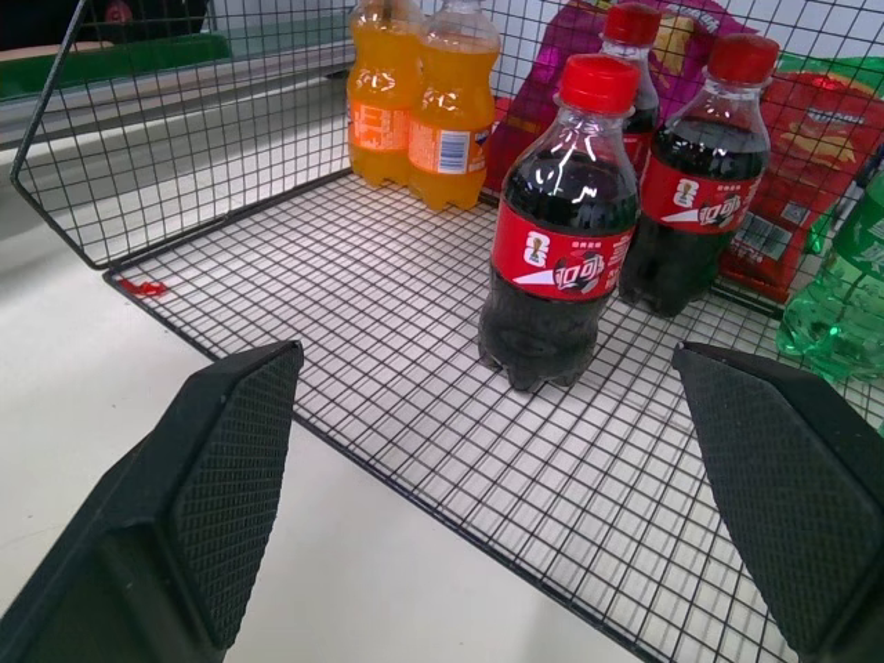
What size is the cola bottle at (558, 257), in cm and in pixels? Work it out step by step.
Physical size ~ 15.5 cm
Endpoints: (532, 391), (599, 55)
Size in the image = sqrt((599 - 532)**2 + (391 - 55)**2) = 343 px
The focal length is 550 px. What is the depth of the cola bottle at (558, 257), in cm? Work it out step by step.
Distance from the camera = focal length * physical size / size in the image = 550 * 15.5 / 343 = 24.9 cm
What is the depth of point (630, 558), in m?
0.215
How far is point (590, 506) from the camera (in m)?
0.235
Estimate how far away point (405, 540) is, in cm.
21.2
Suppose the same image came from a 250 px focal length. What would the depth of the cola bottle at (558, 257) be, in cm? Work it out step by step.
Distance from the camera = focal length * physical size / size in the image = 250 * 15.5 / 343 = 11.3 cm
